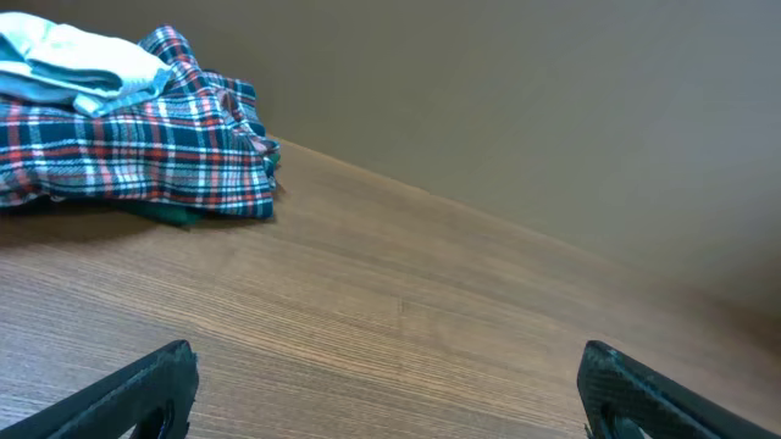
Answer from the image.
Camera distance of the garment at (x=68, y=66), in metres? Answer: Close to 0.309 m.
Looking at the image, is the garment at (x=68, y=66) situated on the gripper's left or right? Answer: Easy: left.
camera image wise should i go up or down to be aiming at the garment at (x=68, y=66) Answer: I'd say up.
